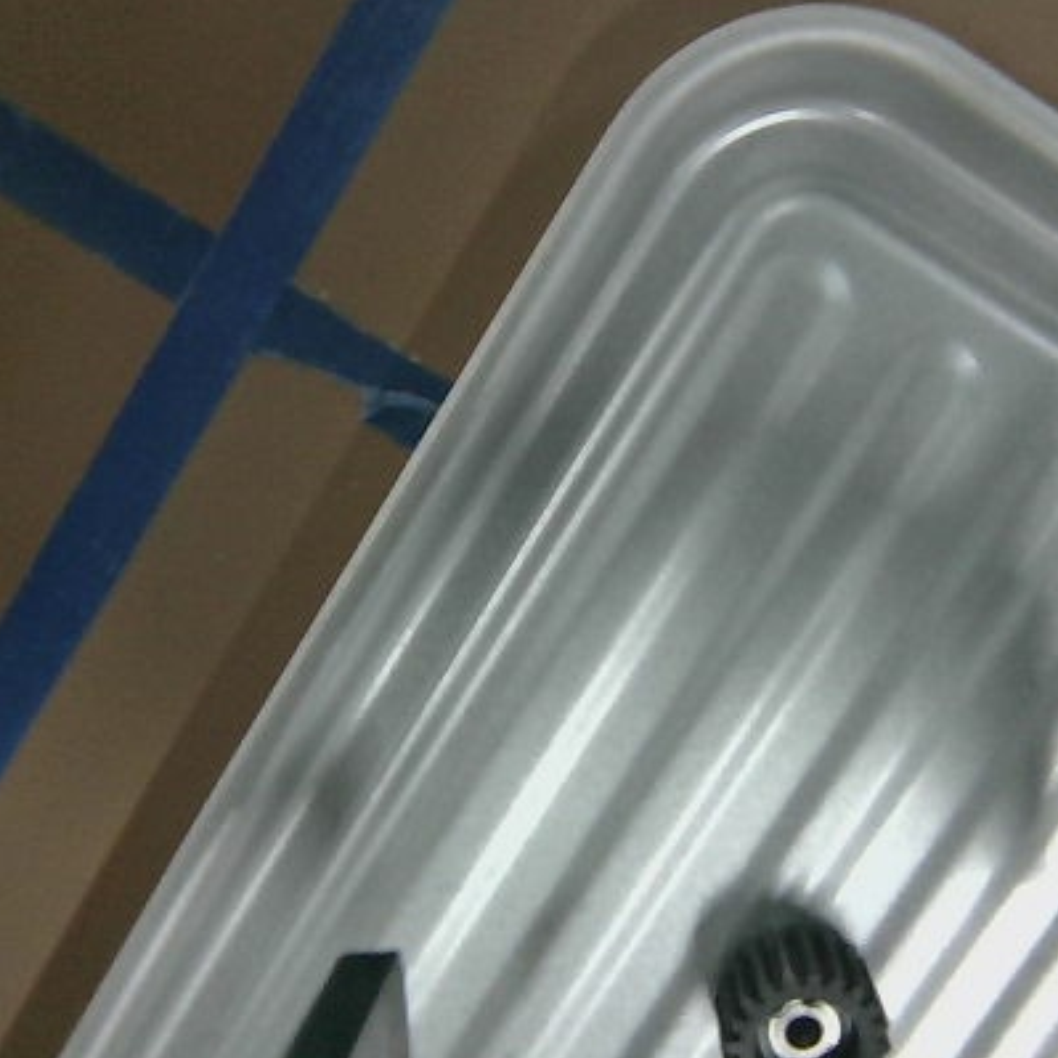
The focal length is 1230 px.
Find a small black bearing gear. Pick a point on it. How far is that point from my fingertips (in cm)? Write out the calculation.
Where the fingertips would meet: at (774, 980), depth ~ 16.0 cm
Small black bearing gear: at (802, 1024), depth ~ 15.8 cm
Forward = object depth - fingertip depth = 15.8 - 16.0 = -0.2 cm
Right of the fingertips ~ 0.3 cm
Down from the fingertips ~ 0.5 cm
Total distance = sqrt(forward**2 + right**2 + down**2) = sqrt((-0.2)**2 + 0.3**2 + 0.5**2) = 0.6 cm
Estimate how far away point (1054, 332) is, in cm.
15.1
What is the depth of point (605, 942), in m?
0.162
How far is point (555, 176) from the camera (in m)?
0.147
